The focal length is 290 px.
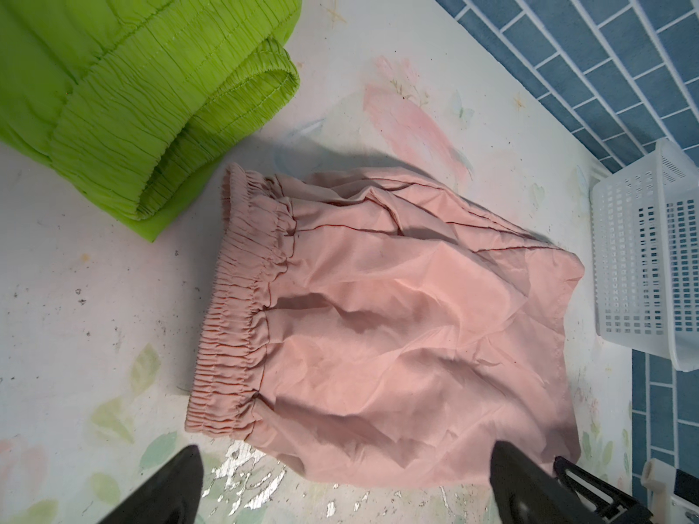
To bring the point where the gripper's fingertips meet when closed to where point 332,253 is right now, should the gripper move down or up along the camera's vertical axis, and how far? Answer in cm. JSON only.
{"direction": "up", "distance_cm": 6.3}

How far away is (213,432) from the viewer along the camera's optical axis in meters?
0.180

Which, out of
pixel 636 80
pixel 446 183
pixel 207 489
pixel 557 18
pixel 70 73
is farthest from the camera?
pixel 636 80

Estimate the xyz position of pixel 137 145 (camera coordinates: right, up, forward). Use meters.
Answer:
(-0.124, 0.063, 0.177)

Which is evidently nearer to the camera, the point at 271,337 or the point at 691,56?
the point at 271,337

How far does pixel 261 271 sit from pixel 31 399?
5.94 inches

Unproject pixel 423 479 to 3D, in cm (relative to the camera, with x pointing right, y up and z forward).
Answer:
(7.2, -19.9, 27.4)

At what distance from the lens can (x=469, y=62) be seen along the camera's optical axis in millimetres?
431

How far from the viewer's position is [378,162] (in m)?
0.326

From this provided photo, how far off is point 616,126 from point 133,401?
2.743ft

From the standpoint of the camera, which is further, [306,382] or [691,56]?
[691,56]

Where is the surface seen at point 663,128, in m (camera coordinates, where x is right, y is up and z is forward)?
(0.586, 0.232, 0.577)

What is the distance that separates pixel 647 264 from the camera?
1.572ft

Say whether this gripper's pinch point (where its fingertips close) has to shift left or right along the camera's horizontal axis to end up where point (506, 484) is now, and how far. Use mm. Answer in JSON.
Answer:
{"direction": "right", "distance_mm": 47}

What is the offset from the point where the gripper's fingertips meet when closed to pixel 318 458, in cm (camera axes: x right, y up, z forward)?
(-2.1, -8.2, 12.4)

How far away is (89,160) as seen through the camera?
169 mm

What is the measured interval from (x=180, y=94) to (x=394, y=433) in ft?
0.983

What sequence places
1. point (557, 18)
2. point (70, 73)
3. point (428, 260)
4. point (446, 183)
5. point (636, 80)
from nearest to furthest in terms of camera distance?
point (70, 73) < point (428, 260) < point (446, 183) < point (557, 18) < point (636, 80)

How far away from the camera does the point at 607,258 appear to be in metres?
0.532

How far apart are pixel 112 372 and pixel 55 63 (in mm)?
168

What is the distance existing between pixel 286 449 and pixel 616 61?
0.667m

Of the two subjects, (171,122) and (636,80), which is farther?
(636,80)

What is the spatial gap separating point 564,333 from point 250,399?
52.9 cm

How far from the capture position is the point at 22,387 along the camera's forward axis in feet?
0.545

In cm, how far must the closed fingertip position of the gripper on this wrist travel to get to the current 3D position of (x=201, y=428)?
13.3

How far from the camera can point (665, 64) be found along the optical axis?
0.470 meters

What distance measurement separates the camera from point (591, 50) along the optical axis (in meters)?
0.466
